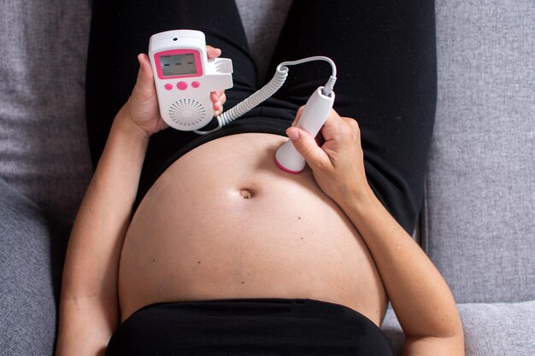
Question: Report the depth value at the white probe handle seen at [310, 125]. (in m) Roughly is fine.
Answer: ~1.1 meters

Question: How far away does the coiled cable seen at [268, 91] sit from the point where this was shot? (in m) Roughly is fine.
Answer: ~1.1 meters

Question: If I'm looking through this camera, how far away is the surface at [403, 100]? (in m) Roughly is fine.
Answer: ~1.3 meters

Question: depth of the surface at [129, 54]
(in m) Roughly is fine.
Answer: ~1.3 meters

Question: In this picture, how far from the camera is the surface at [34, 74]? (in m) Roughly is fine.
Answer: ~1.4 meters

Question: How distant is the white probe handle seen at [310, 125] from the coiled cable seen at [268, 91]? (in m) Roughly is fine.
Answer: ~0.1 meters

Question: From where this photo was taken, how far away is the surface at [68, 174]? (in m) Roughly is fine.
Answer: ~1.4 meters

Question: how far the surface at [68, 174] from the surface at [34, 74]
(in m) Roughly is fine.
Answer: ~0.2 meters

